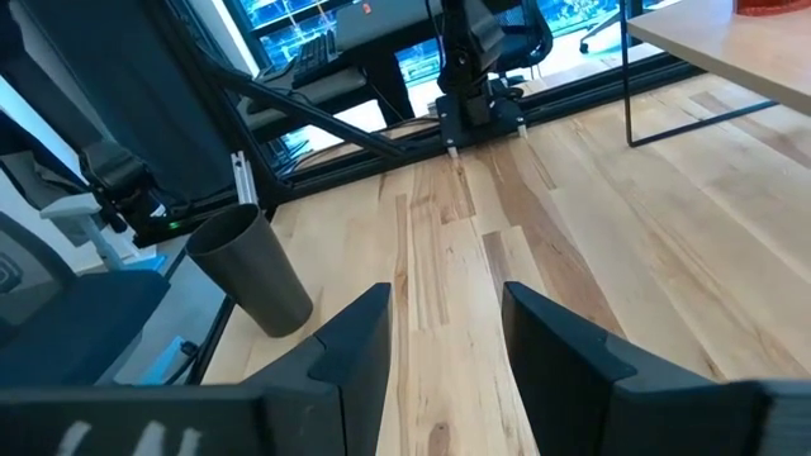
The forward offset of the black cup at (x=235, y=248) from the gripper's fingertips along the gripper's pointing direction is 23.9 cm.
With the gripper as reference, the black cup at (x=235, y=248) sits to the left.
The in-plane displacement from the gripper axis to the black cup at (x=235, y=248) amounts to 16.8 cm to the left and 8.9 cm down.
